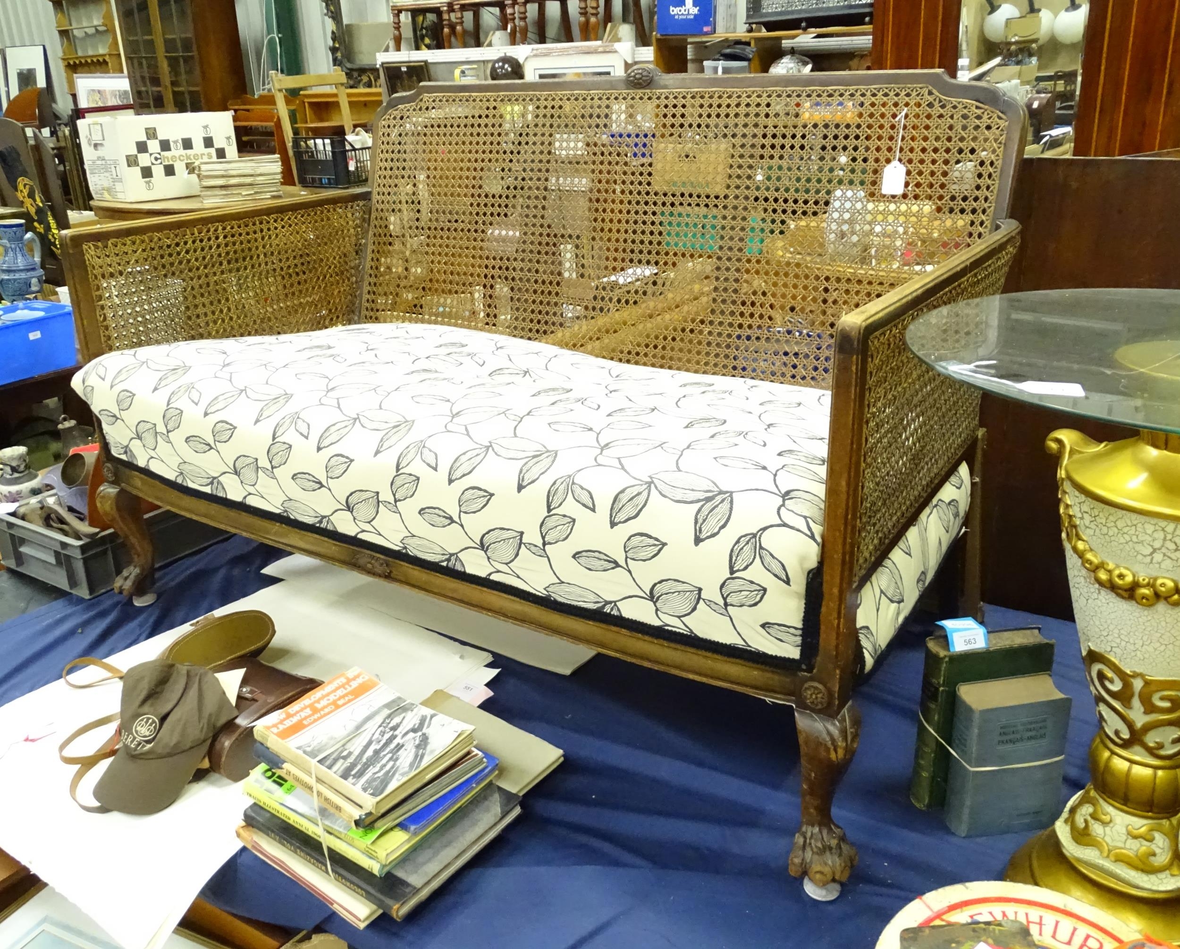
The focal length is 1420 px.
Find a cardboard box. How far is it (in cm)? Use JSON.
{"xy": [152, 152], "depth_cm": 352.7}
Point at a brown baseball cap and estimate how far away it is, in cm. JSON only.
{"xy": [162, 735], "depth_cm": 189.4}
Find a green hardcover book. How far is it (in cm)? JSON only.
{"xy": [943, 697], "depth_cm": 185.2}
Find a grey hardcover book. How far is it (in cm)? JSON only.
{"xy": [1007, 756], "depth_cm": 182.5}
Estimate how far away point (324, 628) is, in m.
2.374
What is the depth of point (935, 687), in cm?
185.4
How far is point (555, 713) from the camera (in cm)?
213.8
